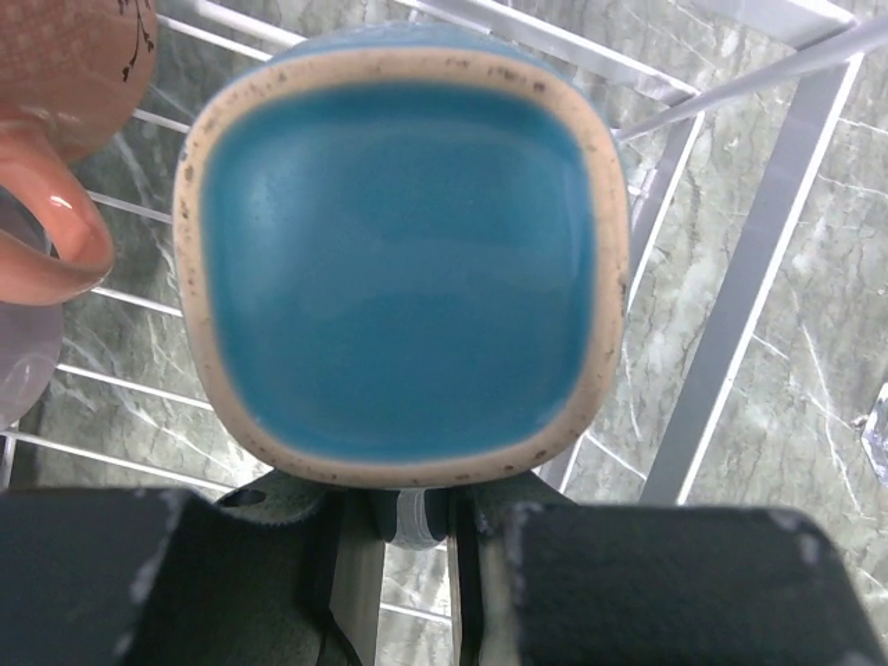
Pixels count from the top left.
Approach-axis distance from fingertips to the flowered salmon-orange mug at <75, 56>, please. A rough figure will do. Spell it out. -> Four centimetres.
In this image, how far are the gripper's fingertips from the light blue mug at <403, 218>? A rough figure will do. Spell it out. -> Nine centimetres.
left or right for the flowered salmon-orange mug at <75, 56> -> Left.
